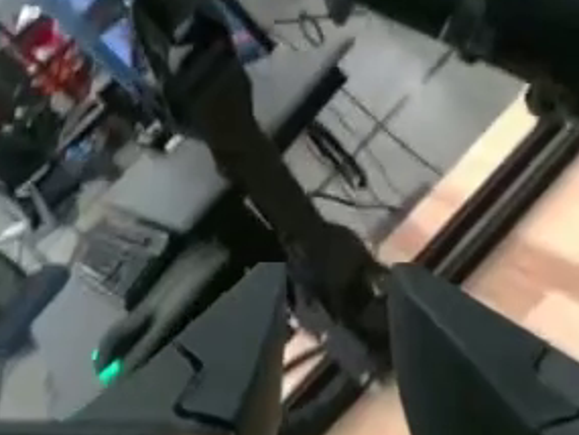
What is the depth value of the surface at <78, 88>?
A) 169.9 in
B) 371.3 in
A)
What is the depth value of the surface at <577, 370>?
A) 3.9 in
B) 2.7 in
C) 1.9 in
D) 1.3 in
B)
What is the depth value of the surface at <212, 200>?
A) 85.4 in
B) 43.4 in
B)
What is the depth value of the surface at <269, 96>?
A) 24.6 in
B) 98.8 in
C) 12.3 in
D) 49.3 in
D)
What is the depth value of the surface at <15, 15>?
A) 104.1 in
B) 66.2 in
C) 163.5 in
C)
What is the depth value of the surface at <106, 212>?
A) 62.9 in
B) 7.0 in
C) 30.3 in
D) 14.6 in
A)
